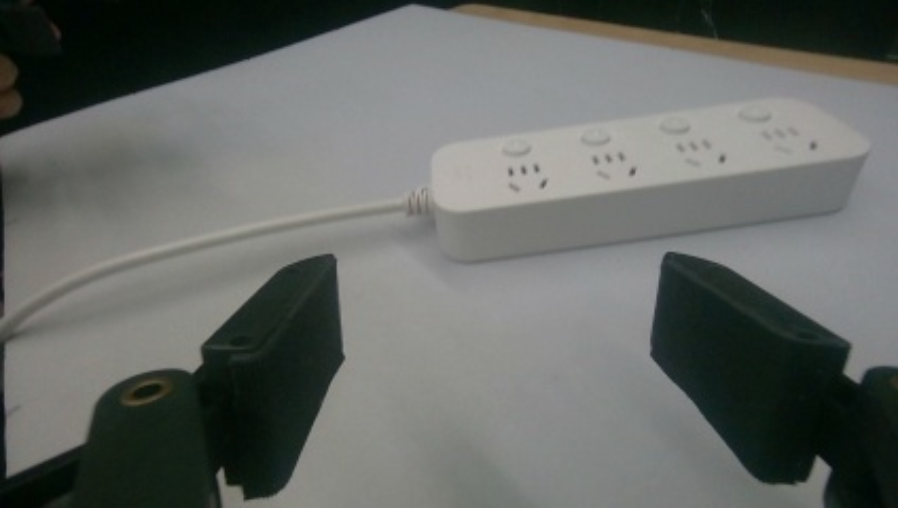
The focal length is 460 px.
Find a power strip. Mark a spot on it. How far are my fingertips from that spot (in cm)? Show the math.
Where the fingertips would meet: pixel (484, 280), depth ≈ 11.2 cm
Power strip: pixel (744, 164), depth ≈ 20.5 cm
Ahead = object depth - fingertip depth = 20.5 - 11.2 = 9.3 cm
Right of the fingertips ≈ 12.4 cm
Down from the fingertips ≈ -4.7 cm
Distance = √(ahead² + right² + down²) = √(9.3² + 12.4² + (-4.7)²) = 16.2 cm
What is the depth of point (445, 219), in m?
0.211
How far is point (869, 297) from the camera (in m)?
0.183
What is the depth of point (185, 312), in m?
0.223
